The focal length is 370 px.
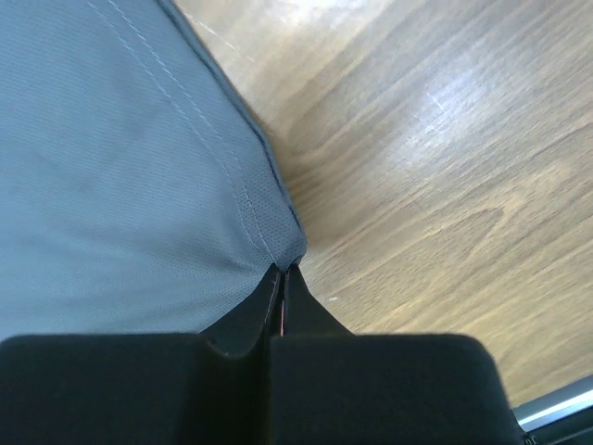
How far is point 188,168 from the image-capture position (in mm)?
146

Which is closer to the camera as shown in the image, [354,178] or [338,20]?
[338,20]

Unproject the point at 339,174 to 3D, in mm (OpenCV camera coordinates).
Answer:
(16, -20, 146)

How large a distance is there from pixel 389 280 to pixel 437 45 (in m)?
0.10

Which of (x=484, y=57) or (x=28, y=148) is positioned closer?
(x=484, y=57)

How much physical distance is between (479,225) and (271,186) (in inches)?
3.52

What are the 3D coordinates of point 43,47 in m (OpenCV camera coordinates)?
(-0.092, -0.063, 0.129)

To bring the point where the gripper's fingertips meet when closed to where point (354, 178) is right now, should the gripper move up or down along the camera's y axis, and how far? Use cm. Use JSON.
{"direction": "up", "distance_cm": 3.8}

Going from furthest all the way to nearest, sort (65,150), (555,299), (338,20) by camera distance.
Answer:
(555,299), (65,150), (338,20)

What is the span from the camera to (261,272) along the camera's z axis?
0.16 metres

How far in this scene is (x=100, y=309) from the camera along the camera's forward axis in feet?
0.60

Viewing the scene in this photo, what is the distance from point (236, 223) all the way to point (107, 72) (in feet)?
0.24

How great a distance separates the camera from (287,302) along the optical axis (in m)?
0.10

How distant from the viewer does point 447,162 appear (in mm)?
142

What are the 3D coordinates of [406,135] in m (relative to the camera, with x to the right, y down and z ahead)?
(0.041, -0.034, 0.138)

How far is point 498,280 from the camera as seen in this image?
164 millimetres

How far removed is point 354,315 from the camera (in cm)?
17.6

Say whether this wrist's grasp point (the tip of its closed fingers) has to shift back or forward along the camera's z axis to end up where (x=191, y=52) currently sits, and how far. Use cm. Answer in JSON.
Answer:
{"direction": "back", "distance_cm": 2.0}

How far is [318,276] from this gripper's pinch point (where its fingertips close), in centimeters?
2.3

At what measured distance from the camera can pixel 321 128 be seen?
13.8 centimetres

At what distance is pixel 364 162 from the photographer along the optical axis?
0.14 metres

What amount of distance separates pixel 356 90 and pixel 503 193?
0.07m

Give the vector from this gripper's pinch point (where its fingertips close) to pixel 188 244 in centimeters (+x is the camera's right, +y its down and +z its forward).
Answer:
(-4.3, -1.1, 1.1)

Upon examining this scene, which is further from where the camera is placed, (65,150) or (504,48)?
(65,150)

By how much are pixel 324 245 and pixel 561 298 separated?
4.48 inches

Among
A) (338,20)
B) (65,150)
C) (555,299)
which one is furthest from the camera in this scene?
(555,299)
